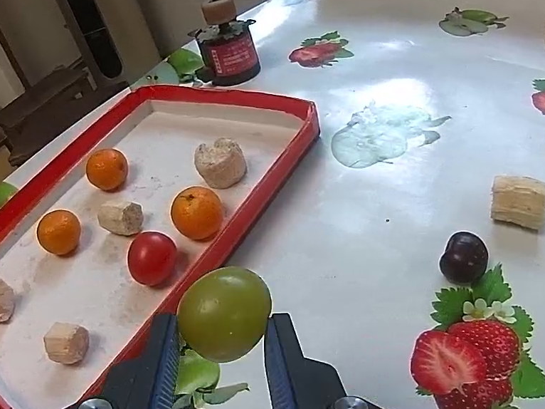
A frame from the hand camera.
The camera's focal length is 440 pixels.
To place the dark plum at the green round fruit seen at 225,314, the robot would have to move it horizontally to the left in the image.
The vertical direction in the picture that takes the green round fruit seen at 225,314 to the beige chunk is up.
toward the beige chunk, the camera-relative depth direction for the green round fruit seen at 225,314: farther
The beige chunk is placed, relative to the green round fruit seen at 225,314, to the right in this shot.
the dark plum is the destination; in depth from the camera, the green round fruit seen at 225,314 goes farther
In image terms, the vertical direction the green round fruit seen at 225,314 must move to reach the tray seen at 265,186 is up.
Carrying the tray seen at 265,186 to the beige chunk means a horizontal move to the right in the frame.
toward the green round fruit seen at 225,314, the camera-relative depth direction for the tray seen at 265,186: closer
